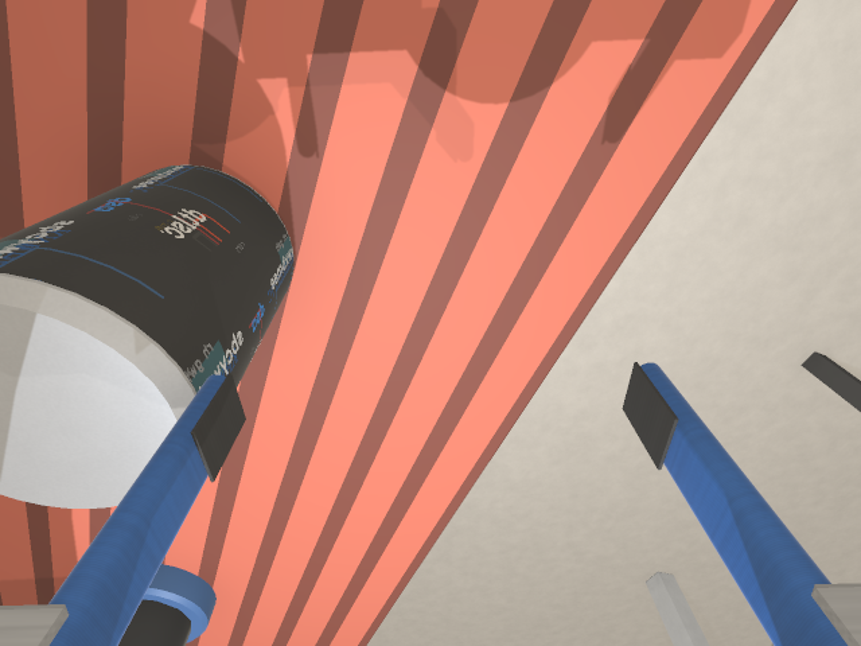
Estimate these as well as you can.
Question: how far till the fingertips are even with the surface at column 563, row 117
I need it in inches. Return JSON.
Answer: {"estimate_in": 4.3}

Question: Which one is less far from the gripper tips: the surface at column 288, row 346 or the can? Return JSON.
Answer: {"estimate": "can"}

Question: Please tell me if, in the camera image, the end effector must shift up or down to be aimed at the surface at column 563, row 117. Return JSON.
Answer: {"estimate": "up"}

